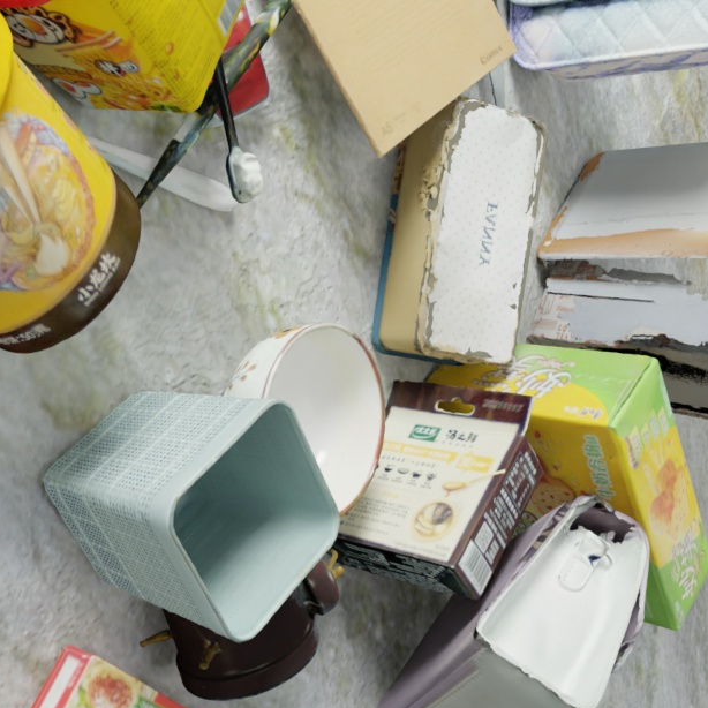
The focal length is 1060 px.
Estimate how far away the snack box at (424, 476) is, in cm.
68.2
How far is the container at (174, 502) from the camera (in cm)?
53.0
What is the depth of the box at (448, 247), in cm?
70.6
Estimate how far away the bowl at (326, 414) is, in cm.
61.2
